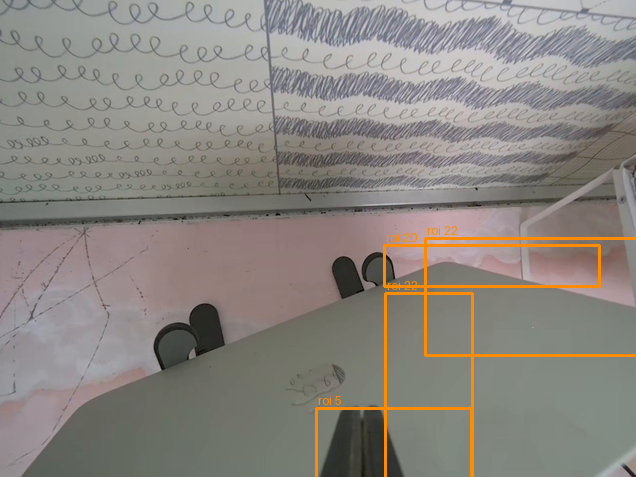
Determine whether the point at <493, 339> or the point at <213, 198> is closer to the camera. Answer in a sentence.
The point at <493, 339> is nearer the lens.
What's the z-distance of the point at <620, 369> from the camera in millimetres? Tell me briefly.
Roughly 111 mm from the viewpoint.
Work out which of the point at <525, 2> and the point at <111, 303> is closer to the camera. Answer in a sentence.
That's the point at <525, 2>.
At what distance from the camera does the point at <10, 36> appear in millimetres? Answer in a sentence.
Its depth is about 251 mm.
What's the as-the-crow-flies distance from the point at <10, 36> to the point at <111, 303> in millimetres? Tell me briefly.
About 243 mm, straight-line.
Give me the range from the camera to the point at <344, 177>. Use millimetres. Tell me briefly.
Around 442 mm.
